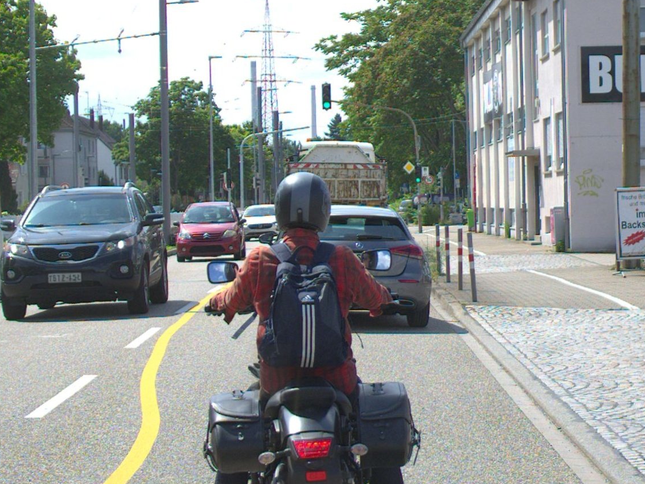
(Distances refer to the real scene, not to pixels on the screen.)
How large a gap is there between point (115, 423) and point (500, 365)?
5573 mm

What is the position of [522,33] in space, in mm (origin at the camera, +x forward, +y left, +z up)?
(67467, -6872, 7125)

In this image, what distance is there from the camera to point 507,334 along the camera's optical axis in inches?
843

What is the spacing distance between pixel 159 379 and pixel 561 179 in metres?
40.1

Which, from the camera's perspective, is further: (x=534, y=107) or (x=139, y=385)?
(x=534, y=107)

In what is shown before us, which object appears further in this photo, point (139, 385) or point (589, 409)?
point (139, 385)

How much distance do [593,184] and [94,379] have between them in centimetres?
3390

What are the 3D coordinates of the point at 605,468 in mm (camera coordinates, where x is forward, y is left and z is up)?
(11324, -1633, -1303)

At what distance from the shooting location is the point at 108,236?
25.5m

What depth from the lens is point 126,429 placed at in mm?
13090

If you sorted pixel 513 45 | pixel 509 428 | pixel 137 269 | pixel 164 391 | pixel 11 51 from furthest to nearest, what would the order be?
pixel 11 51, pixel 513 45, pixel 137 269, pixel 164 391, pixel 509 428

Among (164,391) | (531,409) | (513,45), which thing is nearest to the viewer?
(531,409)

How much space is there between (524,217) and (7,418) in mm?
54672

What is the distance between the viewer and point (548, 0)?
57.8 metres

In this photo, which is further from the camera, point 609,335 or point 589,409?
point 609,335

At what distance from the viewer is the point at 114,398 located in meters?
15.0

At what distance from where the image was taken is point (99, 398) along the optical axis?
1509cm

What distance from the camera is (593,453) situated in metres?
11.9

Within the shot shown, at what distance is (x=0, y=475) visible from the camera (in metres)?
11.0

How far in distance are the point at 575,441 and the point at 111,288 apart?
13741 mm

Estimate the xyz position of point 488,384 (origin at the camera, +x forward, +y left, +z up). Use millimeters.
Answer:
(16117, -1362, -1162)

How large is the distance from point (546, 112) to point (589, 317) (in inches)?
1413

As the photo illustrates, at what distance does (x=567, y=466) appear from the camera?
37.3ft
